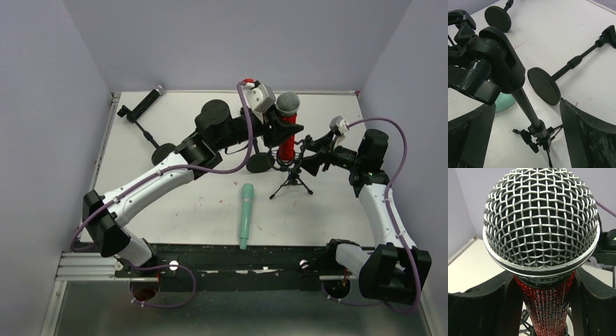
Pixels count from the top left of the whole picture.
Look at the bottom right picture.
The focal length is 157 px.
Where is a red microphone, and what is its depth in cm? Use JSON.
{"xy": [541, 220], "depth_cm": 6.1}
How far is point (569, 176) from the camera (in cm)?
6.9
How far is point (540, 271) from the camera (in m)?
0.07
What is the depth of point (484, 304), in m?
0.06
